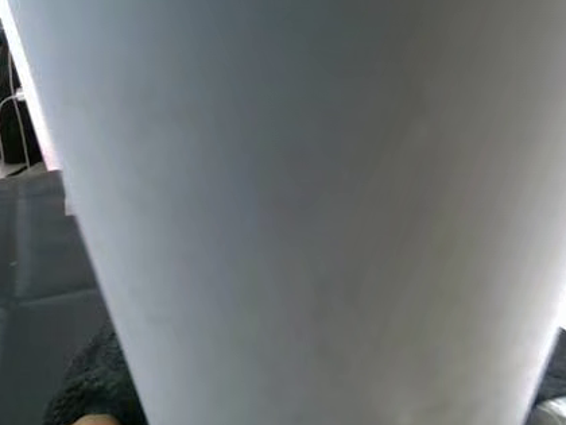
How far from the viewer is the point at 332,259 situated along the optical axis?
0.047m

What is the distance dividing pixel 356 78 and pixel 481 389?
1.45 inches

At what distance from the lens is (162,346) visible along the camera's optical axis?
57mm

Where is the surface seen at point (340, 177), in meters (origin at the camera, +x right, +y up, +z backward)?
(0.005, 0.003, -0.044)

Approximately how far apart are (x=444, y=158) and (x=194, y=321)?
2.8 centimetres

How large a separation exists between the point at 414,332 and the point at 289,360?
12 millimetres

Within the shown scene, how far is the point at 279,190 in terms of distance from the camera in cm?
4.4

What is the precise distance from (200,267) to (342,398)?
20 mm

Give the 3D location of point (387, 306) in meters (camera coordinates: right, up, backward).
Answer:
(0.010, -0.009, -0.050)

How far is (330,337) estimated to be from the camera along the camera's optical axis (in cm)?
5.1

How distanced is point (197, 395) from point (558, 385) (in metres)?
0.044

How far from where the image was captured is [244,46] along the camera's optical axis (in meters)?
0.039

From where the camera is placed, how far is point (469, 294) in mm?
50

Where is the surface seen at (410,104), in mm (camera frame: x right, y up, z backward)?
(10, 8, -41)

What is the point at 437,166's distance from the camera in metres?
0.044

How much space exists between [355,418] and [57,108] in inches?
1.68

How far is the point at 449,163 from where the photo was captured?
0.044m

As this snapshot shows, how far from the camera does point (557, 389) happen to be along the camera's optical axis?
0.067m
